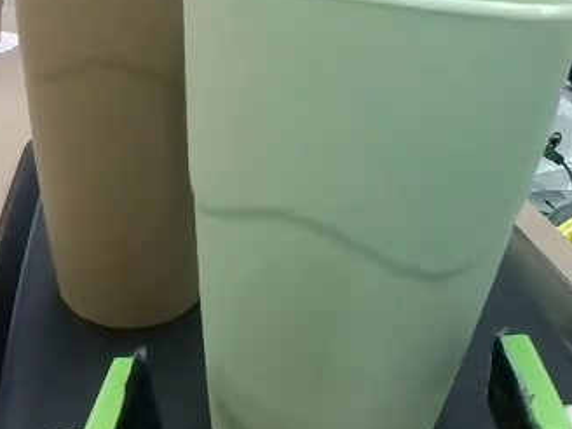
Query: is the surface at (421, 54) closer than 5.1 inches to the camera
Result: Yes
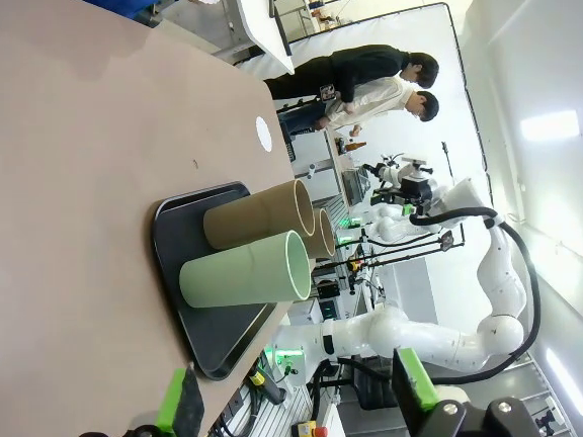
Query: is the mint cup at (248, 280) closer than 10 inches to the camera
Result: No
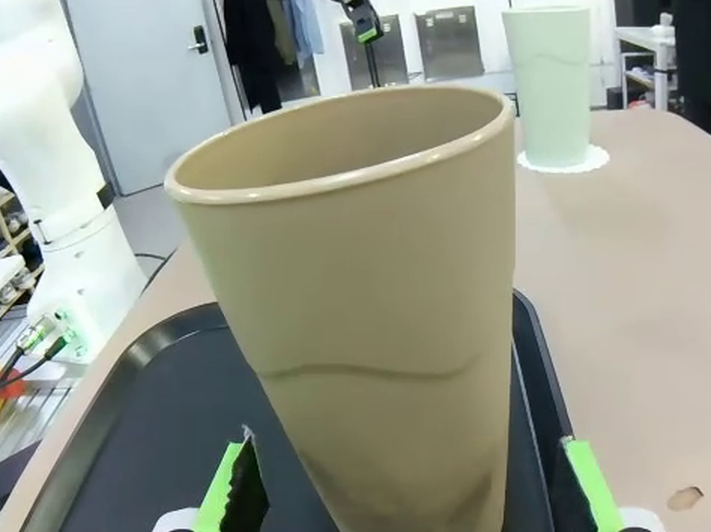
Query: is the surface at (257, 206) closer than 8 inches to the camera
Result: Yes
